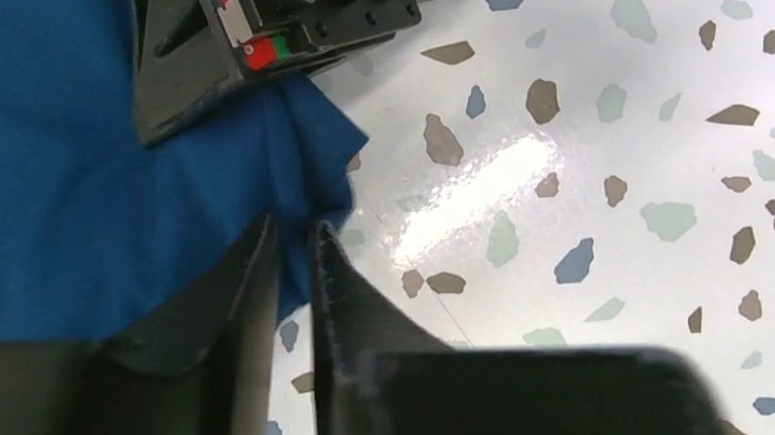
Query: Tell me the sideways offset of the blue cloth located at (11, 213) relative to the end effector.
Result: left 3.7 in
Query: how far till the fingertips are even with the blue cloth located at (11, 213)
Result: 1.1 in
